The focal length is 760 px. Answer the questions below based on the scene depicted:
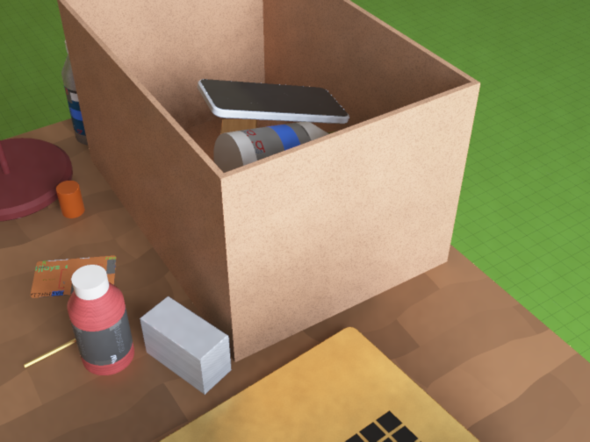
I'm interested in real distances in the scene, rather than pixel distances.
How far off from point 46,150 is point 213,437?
0.475 meters

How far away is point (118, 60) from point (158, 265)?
22.6 centimetres

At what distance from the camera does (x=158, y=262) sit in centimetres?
82.1

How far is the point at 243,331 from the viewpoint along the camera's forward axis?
700 millimetres

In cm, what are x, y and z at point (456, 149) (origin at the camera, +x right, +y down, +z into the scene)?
(15.1, -6.7, 71.8)

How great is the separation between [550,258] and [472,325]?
1.044 metres

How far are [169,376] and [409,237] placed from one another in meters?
0.269

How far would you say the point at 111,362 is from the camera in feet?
2.287

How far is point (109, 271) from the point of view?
2.656ft

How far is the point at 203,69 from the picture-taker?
38.22 inches

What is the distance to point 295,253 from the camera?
676 millimetres

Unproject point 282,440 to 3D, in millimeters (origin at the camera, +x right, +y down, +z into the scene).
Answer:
(-11, 186, 643)

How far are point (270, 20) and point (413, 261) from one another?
14.73 inches

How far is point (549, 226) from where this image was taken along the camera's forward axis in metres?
1.804

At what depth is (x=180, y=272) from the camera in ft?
2.546

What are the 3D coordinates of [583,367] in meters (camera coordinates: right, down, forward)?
(0.268, 0.136, 0.719)

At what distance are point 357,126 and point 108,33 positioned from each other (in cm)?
38.5

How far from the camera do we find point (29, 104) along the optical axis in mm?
2203
